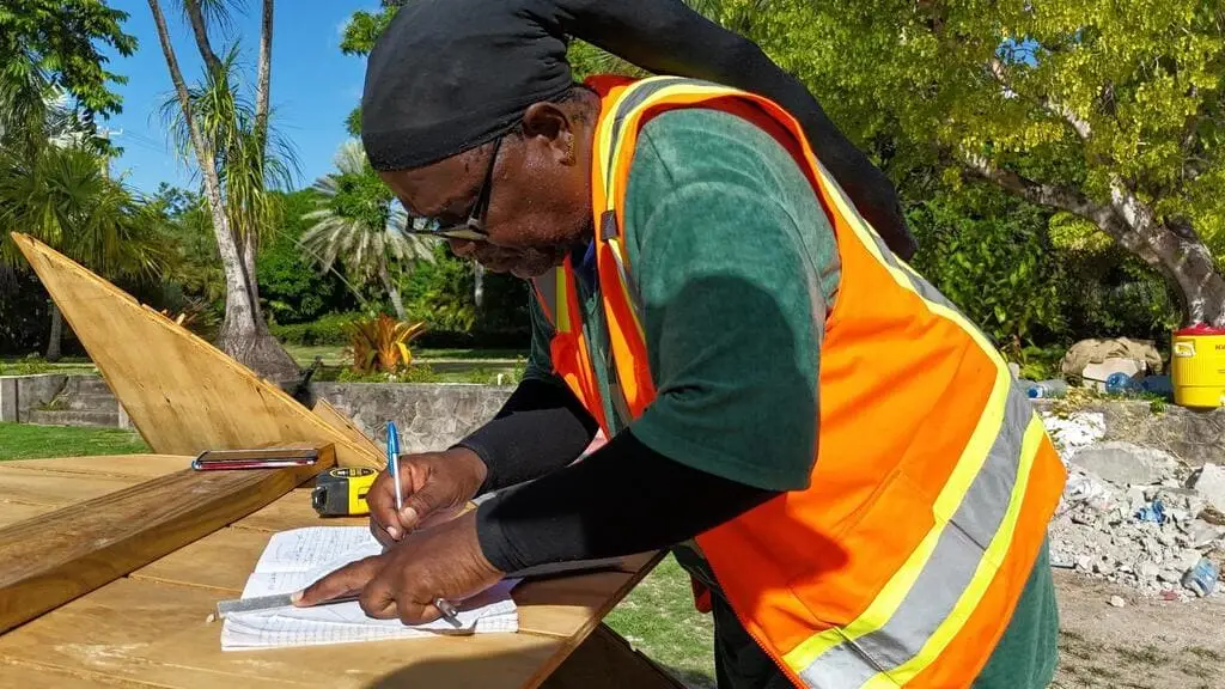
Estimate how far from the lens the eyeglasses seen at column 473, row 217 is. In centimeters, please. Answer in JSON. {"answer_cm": 122.2}
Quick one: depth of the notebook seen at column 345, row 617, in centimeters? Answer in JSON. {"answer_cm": 131.1}
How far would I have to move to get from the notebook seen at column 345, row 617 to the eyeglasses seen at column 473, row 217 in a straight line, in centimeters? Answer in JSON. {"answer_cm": 37.5}
